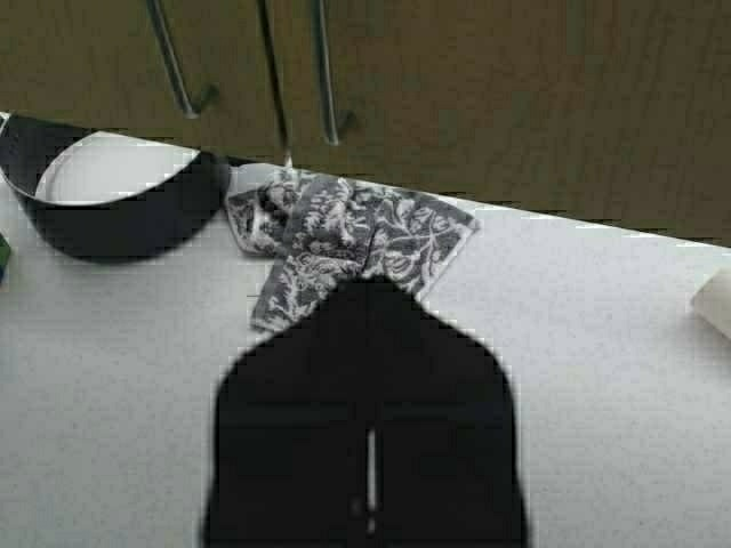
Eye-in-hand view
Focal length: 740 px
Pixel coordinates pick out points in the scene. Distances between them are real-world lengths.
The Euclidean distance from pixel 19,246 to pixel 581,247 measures 0.597 m.
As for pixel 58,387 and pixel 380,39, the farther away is pixel 58,387.
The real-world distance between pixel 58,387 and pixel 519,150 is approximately 0.518 m.
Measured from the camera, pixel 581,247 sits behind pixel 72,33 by 0.396 m.
